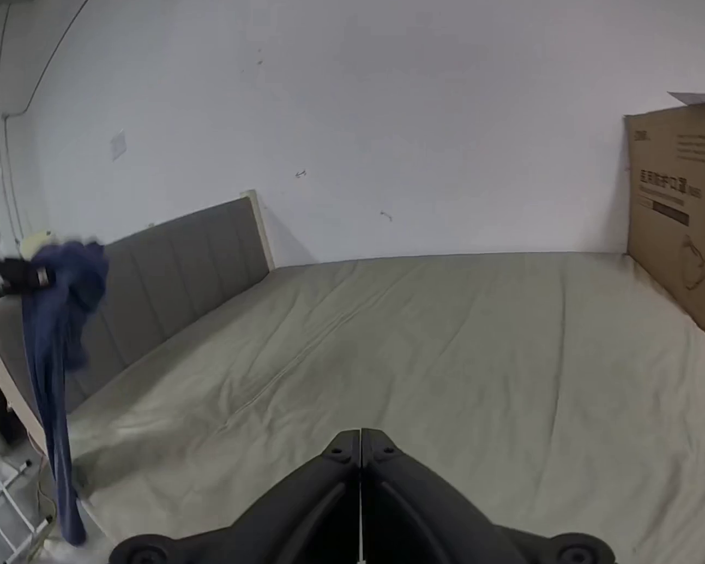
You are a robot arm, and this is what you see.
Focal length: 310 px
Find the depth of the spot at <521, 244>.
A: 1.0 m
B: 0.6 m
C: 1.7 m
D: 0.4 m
A

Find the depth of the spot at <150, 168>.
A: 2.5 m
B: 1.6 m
B

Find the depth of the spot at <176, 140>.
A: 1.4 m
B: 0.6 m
A

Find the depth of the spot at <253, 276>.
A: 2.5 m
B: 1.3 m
B

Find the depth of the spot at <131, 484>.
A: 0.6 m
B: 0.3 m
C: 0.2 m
B

